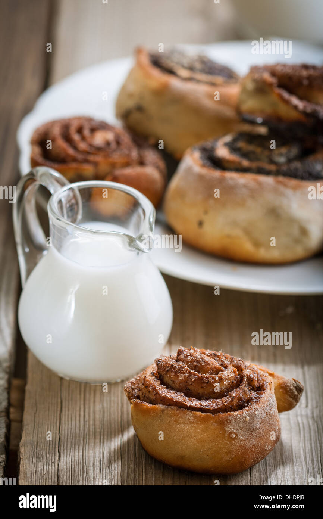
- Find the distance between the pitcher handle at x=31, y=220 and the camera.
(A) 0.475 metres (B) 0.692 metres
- (A) 0.475 metres
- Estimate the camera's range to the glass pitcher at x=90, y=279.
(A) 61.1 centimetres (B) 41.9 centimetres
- (B) 41.9 centimetres
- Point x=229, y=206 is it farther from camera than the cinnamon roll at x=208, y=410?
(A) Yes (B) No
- (A) Yes
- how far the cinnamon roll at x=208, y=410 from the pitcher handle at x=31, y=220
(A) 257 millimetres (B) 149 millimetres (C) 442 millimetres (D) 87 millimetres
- (B) 149 millimetres
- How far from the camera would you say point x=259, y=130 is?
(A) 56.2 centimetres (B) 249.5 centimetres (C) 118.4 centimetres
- (A) 56.2 centimetres
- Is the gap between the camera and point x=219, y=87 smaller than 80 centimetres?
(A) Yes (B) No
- (A) Yes
